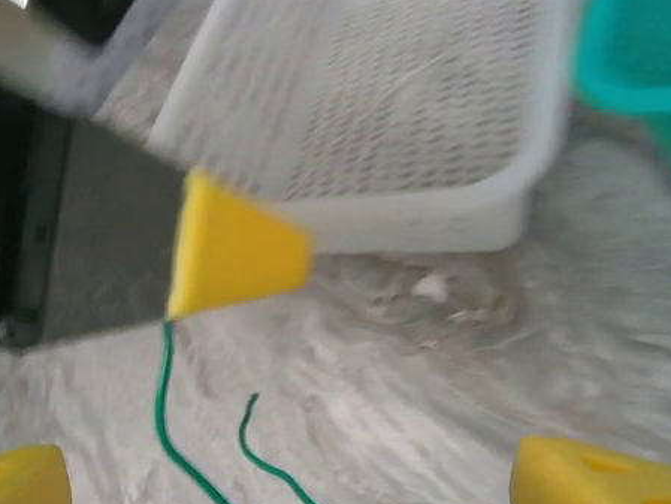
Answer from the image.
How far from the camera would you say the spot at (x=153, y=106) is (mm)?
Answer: Around 638 millimetres.
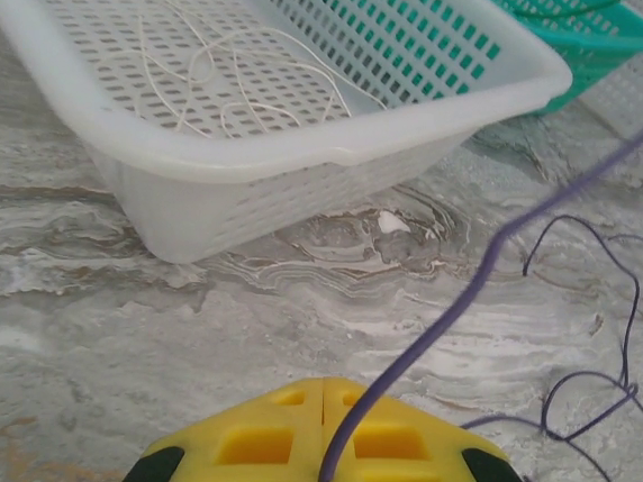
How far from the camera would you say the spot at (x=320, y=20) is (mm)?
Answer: Around 343 millimetres.
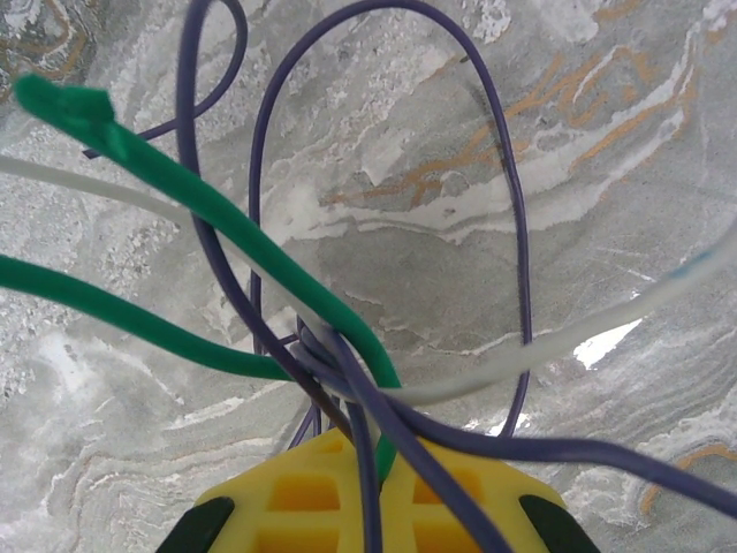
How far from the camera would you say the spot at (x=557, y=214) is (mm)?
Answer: Around 104 millimetres.
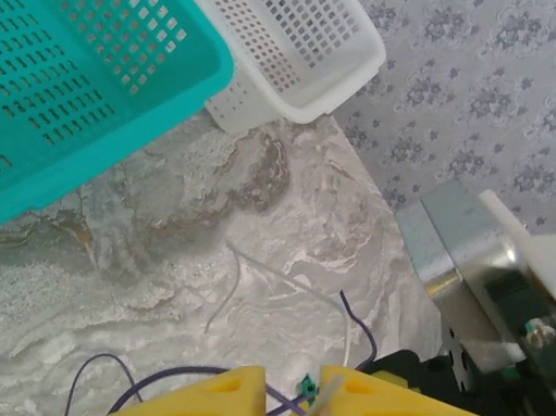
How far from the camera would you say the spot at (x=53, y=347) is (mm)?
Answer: Around 278 millimetres.
